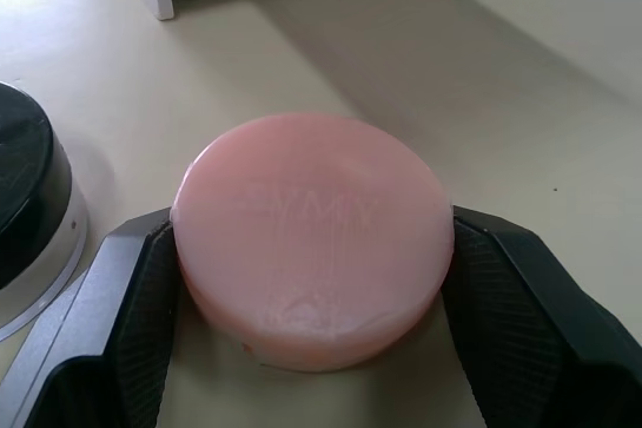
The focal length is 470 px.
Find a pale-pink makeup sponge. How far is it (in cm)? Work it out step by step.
Pixel: (313, 224)
Endpoints: (216, 141), (406, 331)
Span in pixels = sqrt((406 - 216)^2 + (331 - 141)^2) = 269 px
Real span: about 5.3 cm
Distance = focal length * real span / span in pixels = 470 * 5.3 / 269 = 9.3 cm
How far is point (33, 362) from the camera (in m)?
0.063
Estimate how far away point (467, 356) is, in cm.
8.2
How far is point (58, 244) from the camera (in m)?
0.088
